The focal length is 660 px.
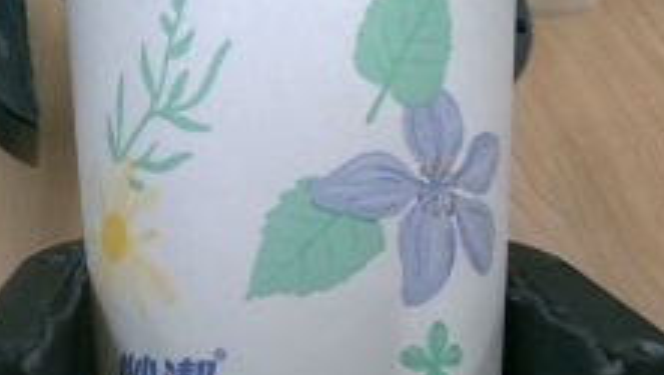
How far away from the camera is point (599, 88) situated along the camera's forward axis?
30.4 centimetres

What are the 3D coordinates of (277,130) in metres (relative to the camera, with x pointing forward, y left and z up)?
(0.070, 0.006, 0.006)

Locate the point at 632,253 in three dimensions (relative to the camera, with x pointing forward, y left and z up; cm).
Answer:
(24.3, -10.3, -2.4)

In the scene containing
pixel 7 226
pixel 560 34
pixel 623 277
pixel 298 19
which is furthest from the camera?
pixel 560 34

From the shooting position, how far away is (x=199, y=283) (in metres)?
0.071

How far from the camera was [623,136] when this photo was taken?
0.283 metres

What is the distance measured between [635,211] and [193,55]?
0.224 meters

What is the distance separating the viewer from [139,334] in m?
0.074

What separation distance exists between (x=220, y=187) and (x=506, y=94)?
0.121 feet

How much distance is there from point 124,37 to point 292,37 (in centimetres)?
1.9

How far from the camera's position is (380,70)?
0.072m

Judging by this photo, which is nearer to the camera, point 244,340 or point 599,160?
point 244,340

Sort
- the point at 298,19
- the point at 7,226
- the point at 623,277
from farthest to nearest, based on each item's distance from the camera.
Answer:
the point at 7,226
the point at 623,277
the point at 298,19

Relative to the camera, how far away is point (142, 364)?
0.242 ft

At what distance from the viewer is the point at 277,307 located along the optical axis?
2.77 inches

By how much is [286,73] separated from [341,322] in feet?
0.090

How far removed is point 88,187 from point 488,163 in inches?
1.91

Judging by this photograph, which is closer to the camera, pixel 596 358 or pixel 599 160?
pixel 596 358

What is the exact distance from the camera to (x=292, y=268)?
70 mm

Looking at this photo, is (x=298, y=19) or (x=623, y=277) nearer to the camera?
(x=298, y=19)

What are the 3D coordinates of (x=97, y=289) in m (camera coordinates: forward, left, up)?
(0.079, 0.030, -0.013)

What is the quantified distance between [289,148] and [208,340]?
0.023 meters

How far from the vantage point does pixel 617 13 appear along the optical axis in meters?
0.342
